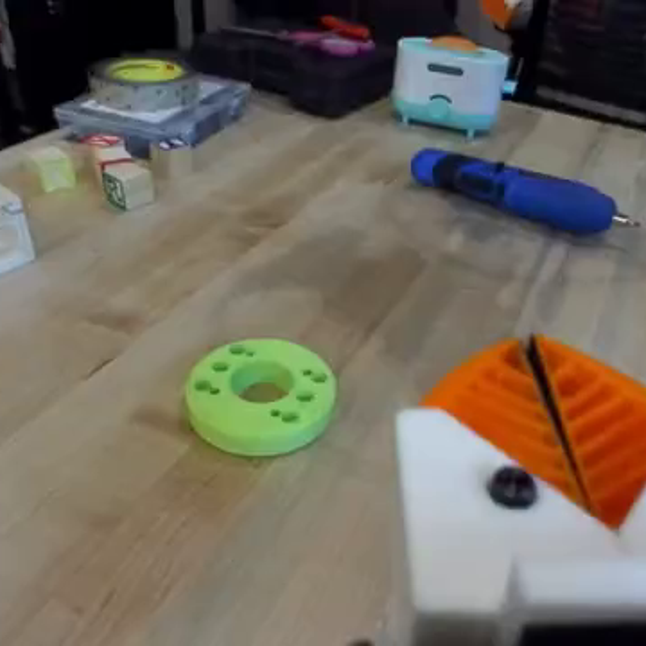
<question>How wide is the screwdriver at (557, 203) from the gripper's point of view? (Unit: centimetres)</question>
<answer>Around 4.4 cm</answer>
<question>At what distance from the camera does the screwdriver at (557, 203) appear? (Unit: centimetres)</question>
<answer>Around 60.6 cm</answer>
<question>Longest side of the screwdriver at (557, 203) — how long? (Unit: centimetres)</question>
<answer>Around 23.5 cm</answer>
